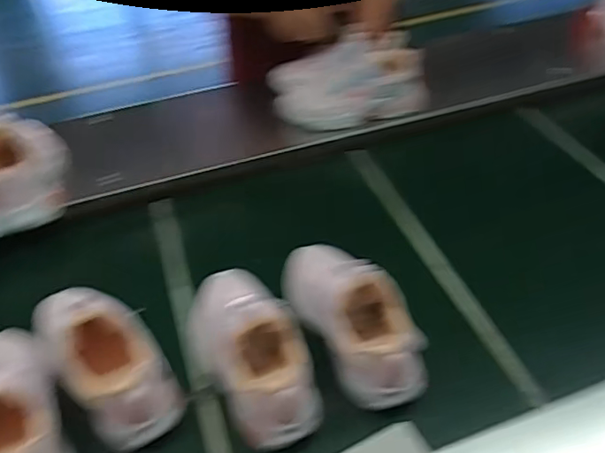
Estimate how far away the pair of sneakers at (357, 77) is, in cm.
88.6
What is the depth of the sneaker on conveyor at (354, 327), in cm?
58.2
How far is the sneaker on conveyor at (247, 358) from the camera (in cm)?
56.2
